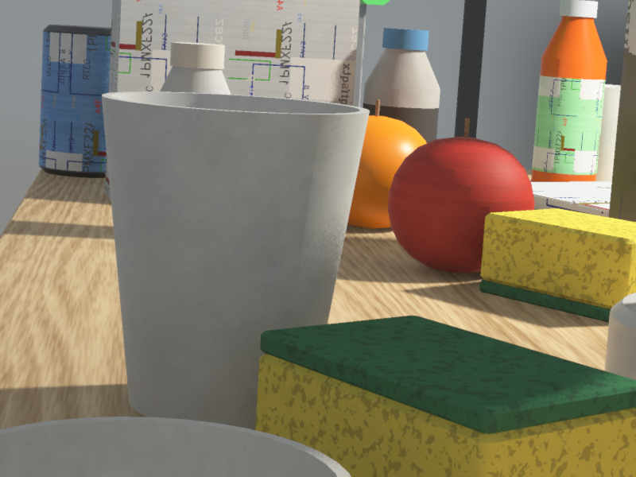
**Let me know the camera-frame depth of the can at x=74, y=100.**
106.4 cm

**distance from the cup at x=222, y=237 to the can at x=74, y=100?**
65.5 cm

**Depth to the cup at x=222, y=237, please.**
43.5 cm

